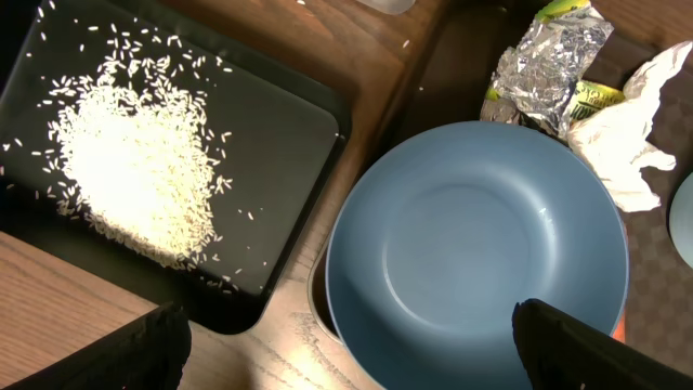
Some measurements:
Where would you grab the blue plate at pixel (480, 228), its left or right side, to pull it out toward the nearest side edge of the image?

right

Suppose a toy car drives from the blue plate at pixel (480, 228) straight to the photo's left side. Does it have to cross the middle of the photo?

yes

